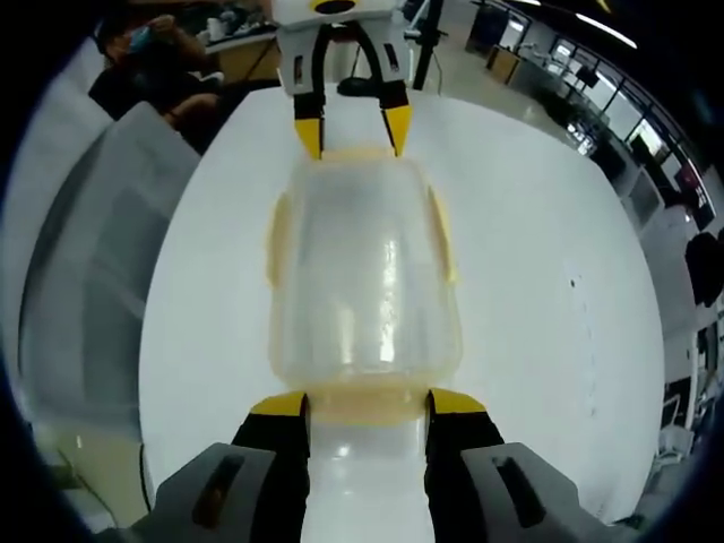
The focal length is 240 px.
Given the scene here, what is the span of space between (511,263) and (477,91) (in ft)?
11.014

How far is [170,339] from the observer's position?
19.0 cm

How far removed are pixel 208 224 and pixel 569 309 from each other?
0.501m

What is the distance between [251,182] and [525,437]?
1.530 ft

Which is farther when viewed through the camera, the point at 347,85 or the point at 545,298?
the point at 347,85

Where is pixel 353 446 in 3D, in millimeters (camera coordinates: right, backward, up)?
(-11, -177, -151)

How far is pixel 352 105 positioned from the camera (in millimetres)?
374

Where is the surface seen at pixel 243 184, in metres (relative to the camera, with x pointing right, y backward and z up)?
(-0.164, -0.275, 0.125)

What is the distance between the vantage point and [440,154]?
333mm

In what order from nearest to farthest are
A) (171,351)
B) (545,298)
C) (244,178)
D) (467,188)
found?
(171,351)
(545,298)
(244,178)
(467,188)

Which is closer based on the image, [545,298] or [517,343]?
[517,343]

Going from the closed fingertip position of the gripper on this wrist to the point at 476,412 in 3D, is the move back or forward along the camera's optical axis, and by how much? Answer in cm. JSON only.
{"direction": "back", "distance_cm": 4.9}

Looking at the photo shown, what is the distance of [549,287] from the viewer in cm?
25.9

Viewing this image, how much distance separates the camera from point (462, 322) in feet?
0.755

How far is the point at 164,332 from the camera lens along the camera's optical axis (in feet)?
0.629

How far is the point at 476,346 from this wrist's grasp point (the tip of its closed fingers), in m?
0.140

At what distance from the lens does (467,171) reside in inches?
12.80

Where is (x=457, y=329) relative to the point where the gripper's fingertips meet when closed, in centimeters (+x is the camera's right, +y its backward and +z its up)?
(8.1, -9.8, 0.3)

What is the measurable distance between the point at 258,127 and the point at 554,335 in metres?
0.560

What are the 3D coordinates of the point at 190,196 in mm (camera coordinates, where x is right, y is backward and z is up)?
(-252, -262, 118)

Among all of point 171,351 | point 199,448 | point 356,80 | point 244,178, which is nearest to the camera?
point 199,448

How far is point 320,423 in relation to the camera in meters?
0.183

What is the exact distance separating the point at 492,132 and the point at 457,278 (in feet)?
1.289

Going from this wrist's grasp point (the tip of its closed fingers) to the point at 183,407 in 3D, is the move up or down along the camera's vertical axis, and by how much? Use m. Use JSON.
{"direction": "down", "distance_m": 0.078}

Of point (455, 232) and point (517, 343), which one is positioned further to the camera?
point (455, 232)

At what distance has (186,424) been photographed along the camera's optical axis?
15.9 cm

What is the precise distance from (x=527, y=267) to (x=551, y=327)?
8.7 centimetres
